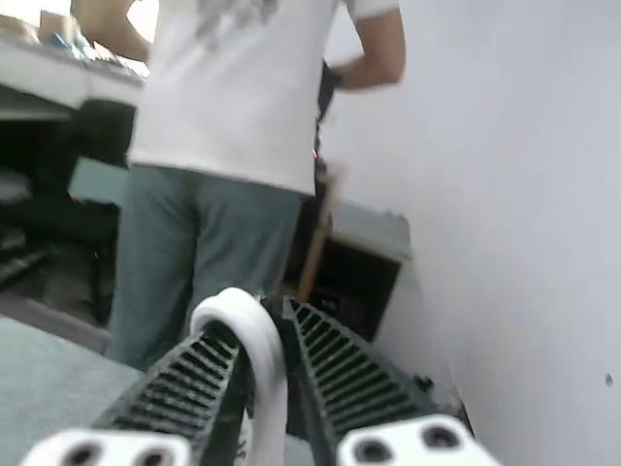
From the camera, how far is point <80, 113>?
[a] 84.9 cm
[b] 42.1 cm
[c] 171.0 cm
c
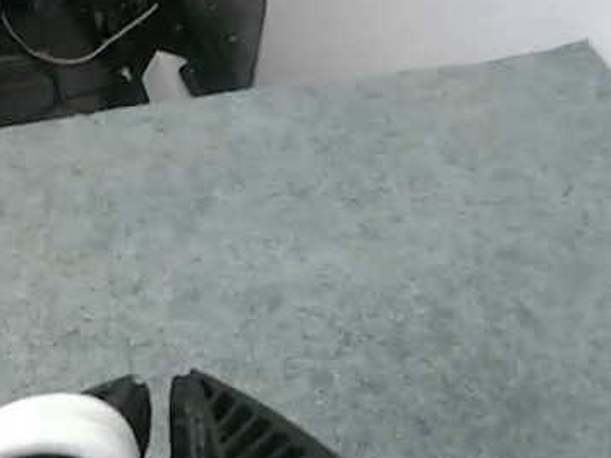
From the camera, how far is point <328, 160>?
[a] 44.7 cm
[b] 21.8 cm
a
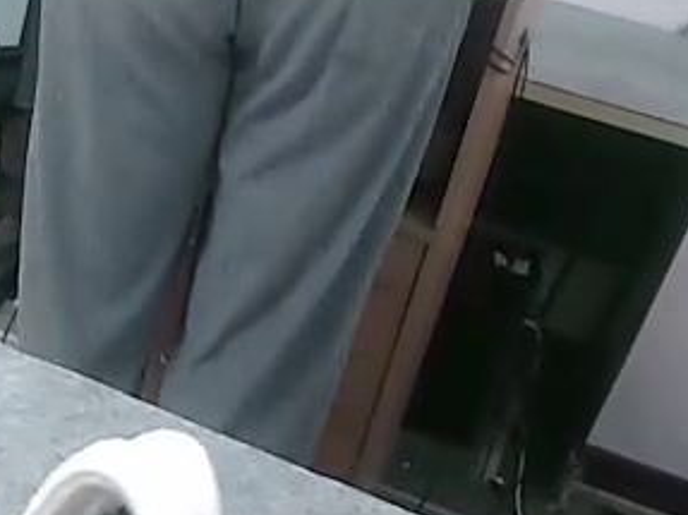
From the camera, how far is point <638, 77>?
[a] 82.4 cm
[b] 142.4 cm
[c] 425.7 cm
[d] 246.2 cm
b
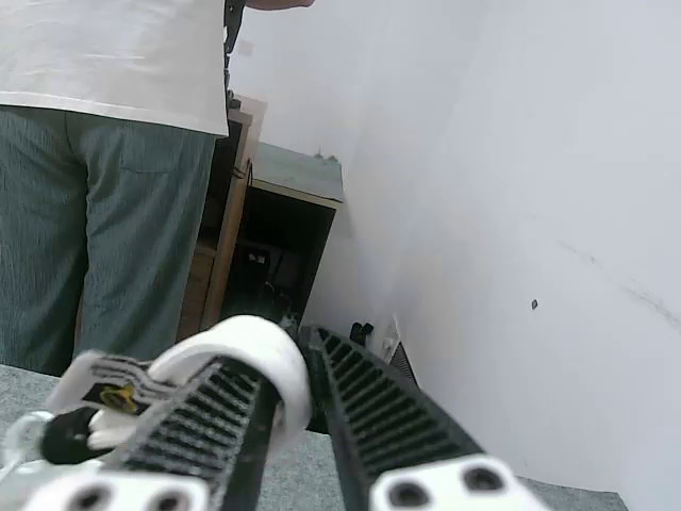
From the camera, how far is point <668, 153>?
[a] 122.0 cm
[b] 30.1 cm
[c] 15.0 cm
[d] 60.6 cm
d
